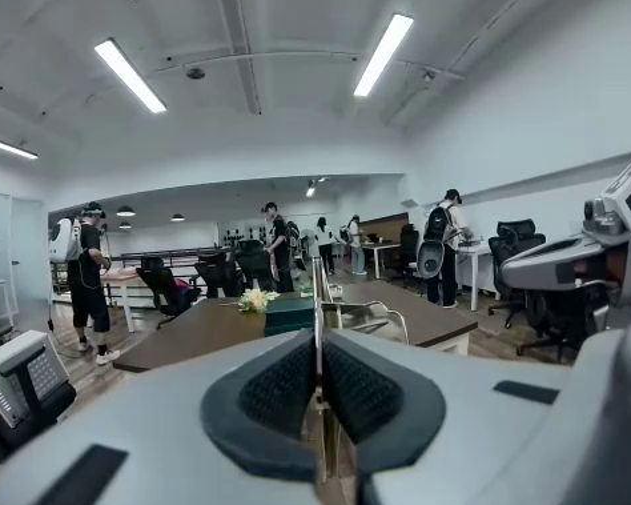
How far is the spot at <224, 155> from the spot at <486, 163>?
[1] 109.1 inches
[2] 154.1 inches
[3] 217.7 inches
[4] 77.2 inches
[2]
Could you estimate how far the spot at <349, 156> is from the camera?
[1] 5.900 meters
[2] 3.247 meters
[2]
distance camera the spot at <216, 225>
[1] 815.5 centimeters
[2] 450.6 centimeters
[2]
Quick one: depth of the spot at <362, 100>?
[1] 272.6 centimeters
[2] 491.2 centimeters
[1]
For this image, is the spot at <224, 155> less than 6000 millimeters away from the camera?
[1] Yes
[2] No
[1]
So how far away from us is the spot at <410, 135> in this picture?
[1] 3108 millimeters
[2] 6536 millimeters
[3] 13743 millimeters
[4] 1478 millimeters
[1]
